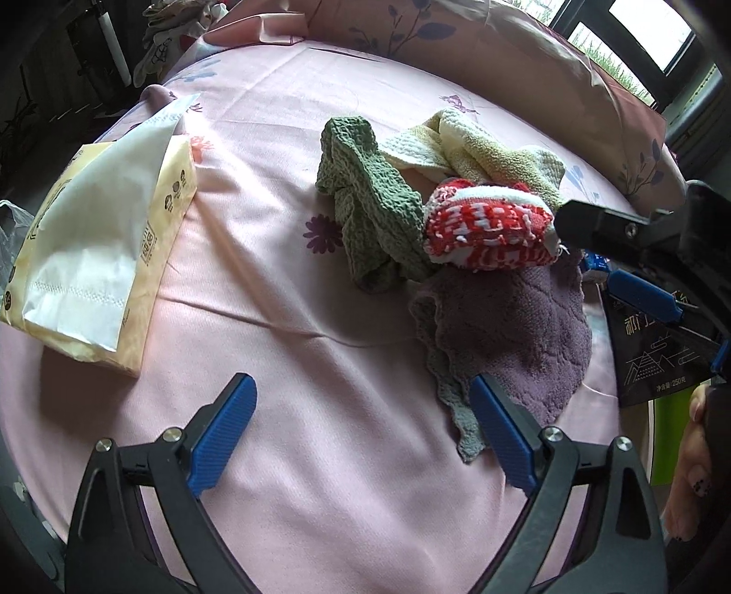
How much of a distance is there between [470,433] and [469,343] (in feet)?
0.157

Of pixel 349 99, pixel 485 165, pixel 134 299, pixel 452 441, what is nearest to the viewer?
pixel 134 299

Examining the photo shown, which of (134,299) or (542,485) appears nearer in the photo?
(542,485)

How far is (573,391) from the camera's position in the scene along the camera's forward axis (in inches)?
6.08

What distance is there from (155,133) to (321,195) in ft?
0.360

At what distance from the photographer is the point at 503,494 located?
0.116 m

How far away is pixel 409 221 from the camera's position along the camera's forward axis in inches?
4.61

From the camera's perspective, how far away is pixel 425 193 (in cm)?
19.7

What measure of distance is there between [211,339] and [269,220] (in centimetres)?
7.4

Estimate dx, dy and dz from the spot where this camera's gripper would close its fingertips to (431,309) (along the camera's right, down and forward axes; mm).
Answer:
(32, -30, 5)

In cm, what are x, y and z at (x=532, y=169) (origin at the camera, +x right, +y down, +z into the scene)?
(10.4, -8.2, 14.0)

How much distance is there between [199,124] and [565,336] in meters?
0.313

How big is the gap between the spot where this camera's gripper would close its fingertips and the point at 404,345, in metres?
0.025

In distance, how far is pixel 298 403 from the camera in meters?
0.118

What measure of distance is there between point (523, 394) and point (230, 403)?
5.79 inches

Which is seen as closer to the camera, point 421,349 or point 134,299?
point 134,299

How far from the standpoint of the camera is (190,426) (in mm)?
70

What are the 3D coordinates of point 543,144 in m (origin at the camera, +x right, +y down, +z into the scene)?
(0.270, -0.236, 0.316)

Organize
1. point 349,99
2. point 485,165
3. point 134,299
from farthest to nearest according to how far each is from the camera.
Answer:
point 349,99 > point 485,165 > point 134,299

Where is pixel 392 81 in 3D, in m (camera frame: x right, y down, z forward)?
(0.032, -0.268, 0.268)

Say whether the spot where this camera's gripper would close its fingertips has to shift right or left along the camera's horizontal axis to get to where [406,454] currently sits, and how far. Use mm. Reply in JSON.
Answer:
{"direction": "right", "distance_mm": 19}

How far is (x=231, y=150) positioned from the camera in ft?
0.540

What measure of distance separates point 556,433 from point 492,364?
76 mm

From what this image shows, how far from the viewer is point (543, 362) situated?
0.484 ft

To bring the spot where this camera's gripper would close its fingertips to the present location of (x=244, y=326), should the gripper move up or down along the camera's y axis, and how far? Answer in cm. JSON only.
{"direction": "up", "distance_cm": 2.2}

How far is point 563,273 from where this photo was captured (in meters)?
0.153

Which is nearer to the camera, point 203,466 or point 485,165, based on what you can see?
point 203,466
